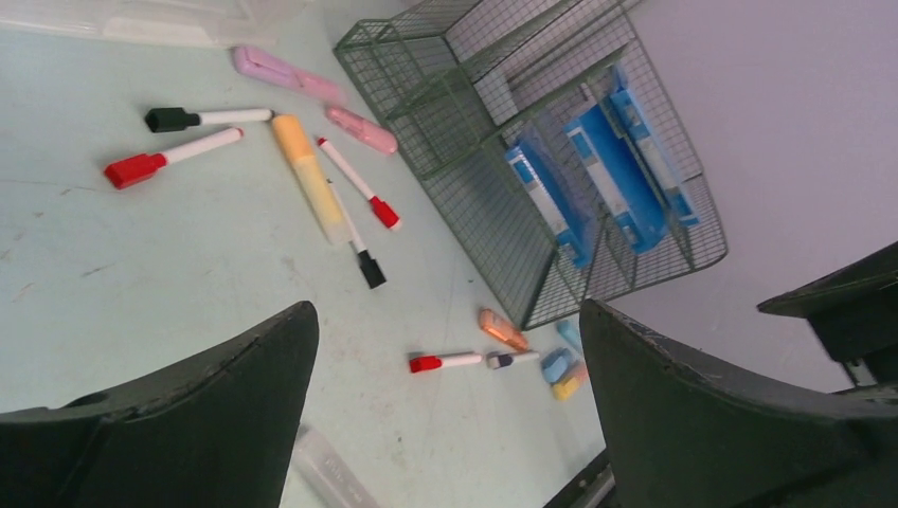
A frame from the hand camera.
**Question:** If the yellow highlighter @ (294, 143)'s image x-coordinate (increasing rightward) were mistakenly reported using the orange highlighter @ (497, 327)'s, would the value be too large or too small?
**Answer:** too large

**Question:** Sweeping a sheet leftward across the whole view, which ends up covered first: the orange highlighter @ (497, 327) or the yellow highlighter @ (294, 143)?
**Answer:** the orange highlighter

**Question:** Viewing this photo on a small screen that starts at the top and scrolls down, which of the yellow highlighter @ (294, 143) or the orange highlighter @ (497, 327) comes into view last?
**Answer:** the orange highlighter

